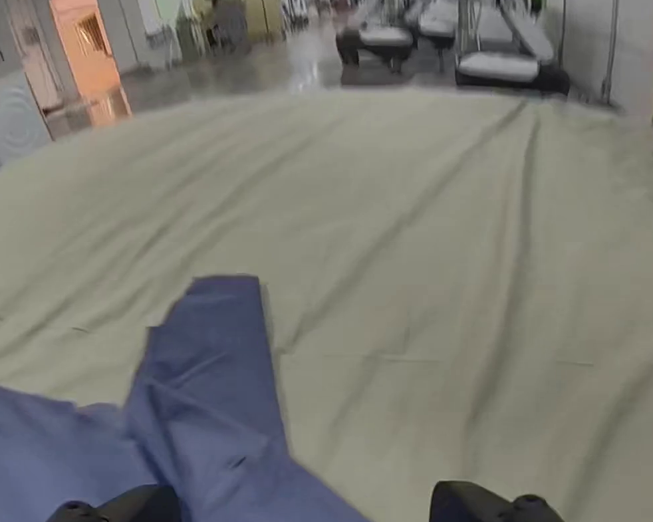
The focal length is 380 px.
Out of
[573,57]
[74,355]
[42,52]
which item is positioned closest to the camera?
[74,355]

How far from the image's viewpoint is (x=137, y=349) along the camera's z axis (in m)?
0.26

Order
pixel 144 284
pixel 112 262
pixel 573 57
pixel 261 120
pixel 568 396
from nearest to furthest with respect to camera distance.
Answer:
pixel 568 396 < pixel 144 284 < pixel 112 262 < pixel 261 120 < pixel 573 57

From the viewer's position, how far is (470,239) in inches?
13.27

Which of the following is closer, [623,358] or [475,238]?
[623,358]

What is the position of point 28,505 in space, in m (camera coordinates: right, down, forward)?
(-0.193, 0.149, 0.156)

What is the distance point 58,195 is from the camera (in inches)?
22.62

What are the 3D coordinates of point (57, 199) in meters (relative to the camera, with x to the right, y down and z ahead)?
(-0.470, -0.129, 0.560)

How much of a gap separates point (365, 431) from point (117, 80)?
26.507ft

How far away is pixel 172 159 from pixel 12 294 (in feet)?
1.11

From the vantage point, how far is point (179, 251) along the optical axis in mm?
363

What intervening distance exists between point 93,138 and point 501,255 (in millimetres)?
1022

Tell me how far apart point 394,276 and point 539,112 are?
2.101 ft

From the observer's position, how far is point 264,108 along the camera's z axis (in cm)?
78.4

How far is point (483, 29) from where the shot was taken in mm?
3972

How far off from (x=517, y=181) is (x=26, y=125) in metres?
3.19

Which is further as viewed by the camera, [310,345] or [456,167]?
[456,167]

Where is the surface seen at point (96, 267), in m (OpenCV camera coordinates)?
(-0.248, -0.001, 0.362)

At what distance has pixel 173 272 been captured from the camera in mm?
338

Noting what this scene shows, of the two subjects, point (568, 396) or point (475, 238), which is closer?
point (568, 396)

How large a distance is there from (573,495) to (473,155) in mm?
441

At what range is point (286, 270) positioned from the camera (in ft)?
1.06

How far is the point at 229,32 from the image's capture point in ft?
19.30
